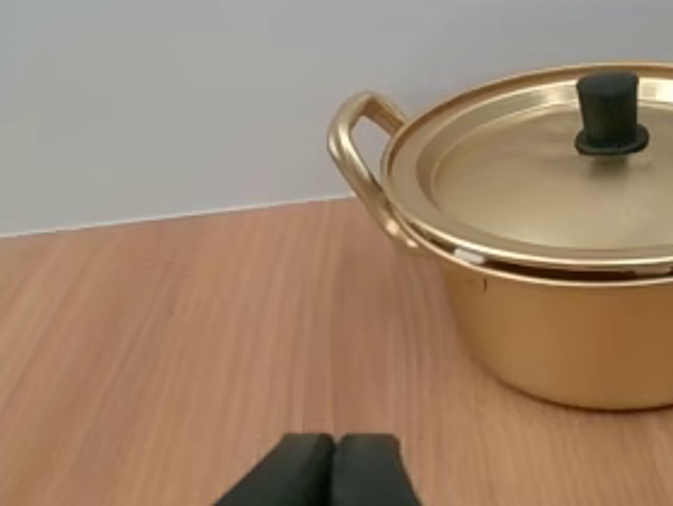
Compute the norm of the vector from the pot located at x=618, y=325 to the black knob located at x=611, y=110. (Unit: cm) No need to be exact. Answer: about 8 centimeters
Report the depth value at the black knob located at x=611, y=110. (Unit: cm) No need to be exact. Answer: about 32 centimeters
the camera and the pot located at x=618, y=325 less than 50 centimeters apart? Write 1 for yes and 0 for no. Answer: 1
Estimate the true distance between point x=572, y=141 and point x=15, y=3. (Unit: cm) No need to be exact. Answer: about 28 centimeters
distance point x=44, y=35 and point x=204, y=361
(Unit: cm) No need to be exact. Answer: about 19 centimeters
depth from camera for point x=359, y=223
(Unit: cm) No need to be exact. Answer: about 47 centimeters
please estimate depth for point x=204, y=361
(Unit: cm) No need to be exact. Answer: about 40 centimeters
Is point x=240, y=279 nearer the camera than point x=528, y=148 is? Write 1 for yes and 0 for no. Answer: 0
